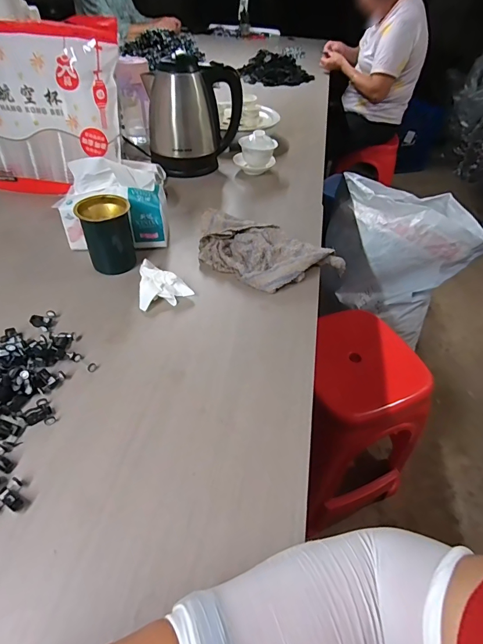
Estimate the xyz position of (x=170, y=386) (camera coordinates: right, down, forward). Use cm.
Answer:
(-8.5, 7.7, 43.8)

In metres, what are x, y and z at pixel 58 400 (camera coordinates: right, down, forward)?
(-0.207, 0.089, 0.414)

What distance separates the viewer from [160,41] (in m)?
1.698

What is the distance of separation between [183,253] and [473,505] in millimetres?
1087

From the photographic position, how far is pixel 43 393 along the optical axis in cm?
41.8

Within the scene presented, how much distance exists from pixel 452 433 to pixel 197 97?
4.072 feet

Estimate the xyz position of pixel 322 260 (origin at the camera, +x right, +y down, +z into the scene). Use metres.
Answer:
(0.137, -0.103, 0.616)

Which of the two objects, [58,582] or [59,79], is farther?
[59,79]

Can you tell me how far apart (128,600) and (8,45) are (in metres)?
0.805

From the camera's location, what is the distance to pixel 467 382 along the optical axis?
4.496ft

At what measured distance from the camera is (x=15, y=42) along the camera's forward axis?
1.969 ft

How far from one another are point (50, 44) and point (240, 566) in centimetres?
79.1

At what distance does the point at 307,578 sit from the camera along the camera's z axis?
10.11 inches

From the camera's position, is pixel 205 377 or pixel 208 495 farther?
pixel 205 377

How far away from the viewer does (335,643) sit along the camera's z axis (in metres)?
0.235

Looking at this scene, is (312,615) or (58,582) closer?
(312,615)

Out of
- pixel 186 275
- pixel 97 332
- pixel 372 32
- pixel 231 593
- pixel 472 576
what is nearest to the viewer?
pixel 472 576

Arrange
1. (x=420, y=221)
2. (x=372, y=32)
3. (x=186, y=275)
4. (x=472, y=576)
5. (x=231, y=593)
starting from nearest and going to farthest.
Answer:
(x=472, y=576)
(x=231, y=593)
(x=186, y=275)
(x=420, y=221)
(x=372, y=32)

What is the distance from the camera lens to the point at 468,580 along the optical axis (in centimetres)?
22.5

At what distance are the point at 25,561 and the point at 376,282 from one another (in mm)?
1039

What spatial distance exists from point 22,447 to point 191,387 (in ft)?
0.602

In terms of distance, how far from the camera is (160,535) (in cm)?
32.9

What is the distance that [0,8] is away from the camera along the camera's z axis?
2.029 ft
